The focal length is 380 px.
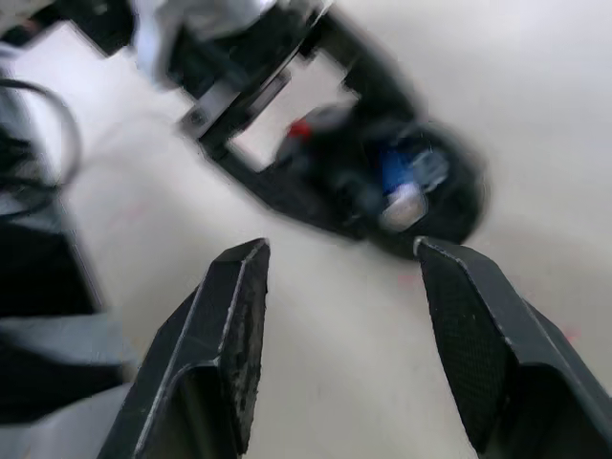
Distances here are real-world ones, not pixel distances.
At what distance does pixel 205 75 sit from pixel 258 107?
0.03 m

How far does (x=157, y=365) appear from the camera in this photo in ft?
0.19

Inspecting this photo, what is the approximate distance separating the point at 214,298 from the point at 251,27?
0.13 m

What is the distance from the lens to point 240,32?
0.15 meters

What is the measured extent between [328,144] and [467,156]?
59 millimetres

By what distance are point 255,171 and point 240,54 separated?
0.05 metres

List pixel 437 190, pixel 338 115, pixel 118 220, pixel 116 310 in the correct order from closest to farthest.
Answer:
1. pixel 437 190
2. pixel 338 115
3. pixel 116 310
4. pixel 118 220

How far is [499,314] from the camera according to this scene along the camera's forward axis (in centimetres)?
6.1

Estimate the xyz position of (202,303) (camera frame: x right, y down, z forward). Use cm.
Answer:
(-1.8, 1.3, 6.5)

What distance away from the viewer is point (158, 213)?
25.3cm

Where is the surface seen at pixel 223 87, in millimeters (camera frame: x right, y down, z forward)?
(-32, -57, 149)

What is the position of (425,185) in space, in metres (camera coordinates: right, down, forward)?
(0.048, -0.017, 0.146)

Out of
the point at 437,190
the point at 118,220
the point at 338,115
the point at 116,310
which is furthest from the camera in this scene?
the point at 118,220

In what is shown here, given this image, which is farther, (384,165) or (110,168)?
(110,168)

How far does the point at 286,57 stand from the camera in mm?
166

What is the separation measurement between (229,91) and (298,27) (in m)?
0.05

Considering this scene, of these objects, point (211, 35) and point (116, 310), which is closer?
point (211, 35)

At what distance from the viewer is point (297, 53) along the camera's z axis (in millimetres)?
183

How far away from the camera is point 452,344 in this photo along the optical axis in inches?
2.95

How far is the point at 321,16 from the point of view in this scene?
0.577 feet

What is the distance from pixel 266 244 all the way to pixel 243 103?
3.42 inches

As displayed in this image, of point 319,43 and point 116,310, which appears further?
point 116,310

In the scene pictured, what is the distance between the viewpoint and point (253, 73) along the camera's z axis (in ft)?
0.50
